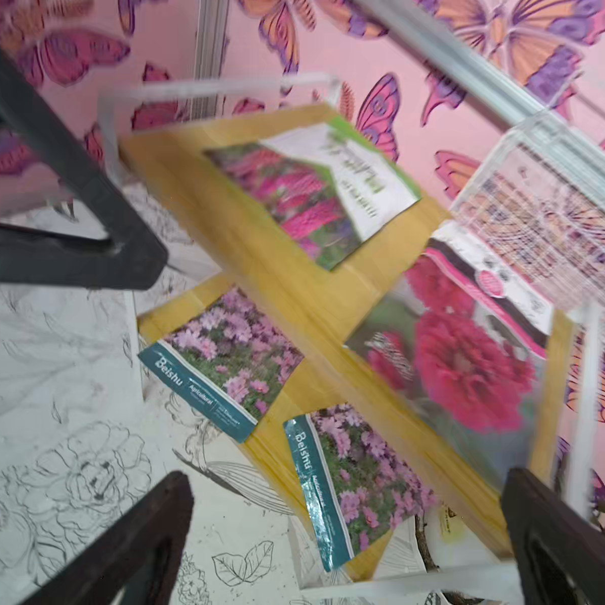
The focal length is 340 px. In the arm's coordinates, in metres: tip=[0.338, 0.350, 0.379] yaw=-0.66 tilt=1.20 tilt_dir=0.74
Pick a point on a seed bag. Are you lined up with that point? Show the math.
Seed bag: at (361, 450)
Spot straight below the gripper: (204, 574)
Offset right in the picture ≈ 0.101 m
Offset up in the picture ≈ 0.081 m
Picture right, in the arm's axes = (cos(yaw), sin(yaw)) = (cos(-0.66), sin(-0.66)) = (0.790, -0.613)
Picture up, in the arm's axes = (-sin(yaw), cos(yaw)) = (0.613, 0.790)
Move = offset right * picture right + offset up * picture up = 0.101 * (0.790, -0.613) + 0.081 * (0.613, 0.790) = (0.129, 0.002) m
Goal = tip + move = (0.338, 0.350) + (0.129, 0.002) = (0.467, 0.352) m
Distance to move = sqrt(0.129^2 + 0.002^2) = 0.129 m
Lined up (within 0.02 m)? 0.129 >= 0.02, so no
